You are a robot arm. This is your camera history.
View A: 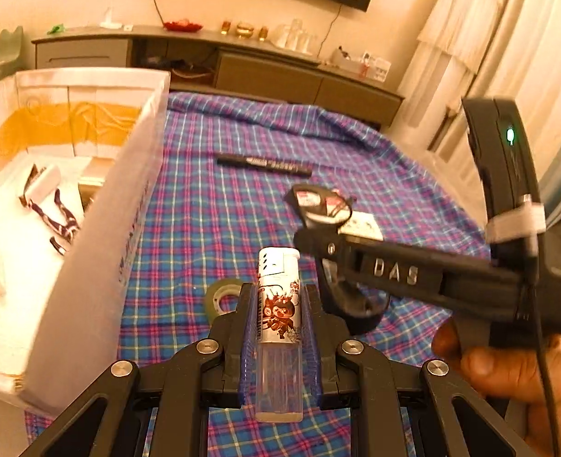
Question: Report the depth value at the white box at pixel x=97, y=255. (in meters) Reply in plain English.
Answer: The camera is 0.118 m from the white box at pixel x=97, y=255.

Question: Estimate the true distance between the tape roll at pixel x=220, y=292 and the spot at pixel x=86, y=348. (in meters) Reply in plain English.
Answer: Estimated: 0.134 m.

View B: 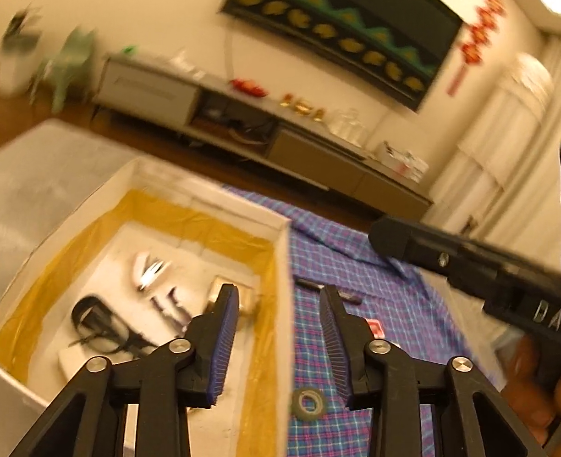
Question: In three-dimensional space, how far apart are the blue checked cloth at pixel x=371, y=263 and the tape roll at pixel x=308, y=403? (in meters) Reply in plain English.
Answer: Estimated: 0.394 m.

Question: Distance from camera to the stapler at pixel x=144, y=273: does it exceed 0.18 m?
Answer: yes

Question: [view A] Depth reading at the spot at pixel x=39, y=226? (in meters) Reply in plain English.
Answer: I'd say 0.208 m.

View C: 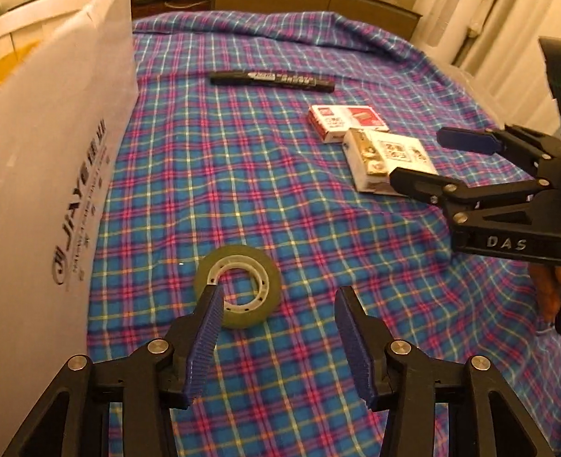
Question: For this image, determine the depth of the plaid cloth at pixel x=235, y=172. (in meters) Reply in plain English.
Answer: It's 0.201 m away.

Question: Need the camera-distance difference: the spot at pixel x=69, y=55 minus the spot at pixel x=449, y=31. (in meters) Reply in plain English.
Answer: About -1.086 m.

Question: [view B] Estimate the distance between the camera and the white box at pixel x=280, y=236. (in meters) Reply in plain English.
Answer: The camera is 0.377 m from the white box at pixel x=280, y=236.

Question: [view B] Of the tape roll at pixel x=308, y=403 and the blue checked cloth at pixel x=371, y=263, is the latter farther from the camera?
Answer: yes

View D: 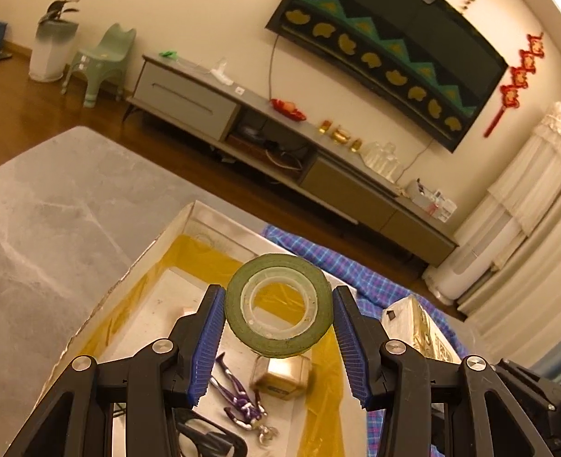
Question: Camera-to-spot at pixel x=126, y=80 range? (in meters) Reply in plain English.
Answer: Close to 1.566 m.

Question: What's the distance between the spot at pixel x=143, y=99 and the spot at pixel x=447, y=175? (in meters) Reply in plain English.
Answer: 2.081 m or so.

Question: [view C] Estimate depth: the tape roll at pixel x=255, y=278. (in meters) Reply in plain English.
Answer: The tape roll at pixel x=255, y=278 sits about 0.161 m away.

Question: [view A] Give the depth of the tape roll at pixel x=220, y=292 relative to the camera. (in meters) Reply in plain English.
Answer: It's about 0.230 m away.

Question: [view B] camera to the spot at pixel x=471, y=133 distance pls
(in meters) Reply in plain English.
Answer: Looks like 1.582 m.

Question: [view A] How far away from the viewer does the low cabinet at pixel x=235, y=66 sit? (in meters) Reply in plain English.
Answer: 1.271 m.

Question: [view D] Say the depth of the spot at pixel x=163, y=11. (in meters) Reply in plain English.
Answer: About 1.311 m.

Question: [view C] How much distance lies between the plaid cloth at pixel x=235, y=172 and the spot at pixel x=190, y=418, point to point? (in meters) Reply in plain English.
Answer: Just about 0.163 m.

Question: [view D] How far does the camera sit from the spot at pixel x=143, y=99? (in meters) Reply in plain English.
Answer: Maybe 1.353 m.

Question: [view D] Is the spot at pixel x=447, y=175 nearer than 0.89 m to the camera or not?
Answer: no

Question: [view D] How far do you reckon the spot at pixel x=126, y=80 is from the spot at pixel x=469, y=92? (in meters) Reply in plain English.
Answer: ~2.302 m

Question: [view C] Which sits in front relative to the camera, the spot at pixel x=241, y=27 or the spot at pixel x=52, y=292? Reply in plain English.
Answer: The spot at pixel x=52, y=292, I think.

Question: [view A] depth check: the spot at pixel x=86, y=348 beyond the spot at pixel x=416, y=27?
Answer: no

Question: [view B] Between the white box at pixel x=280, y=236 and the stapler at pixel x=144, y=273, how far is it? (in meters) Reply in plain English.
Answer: Approximately 0.184 m.

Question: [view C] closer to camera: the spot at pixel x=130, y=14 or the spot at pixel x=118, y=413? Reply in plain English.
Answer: The nearer one is the spot at pixel x=118, y=413.

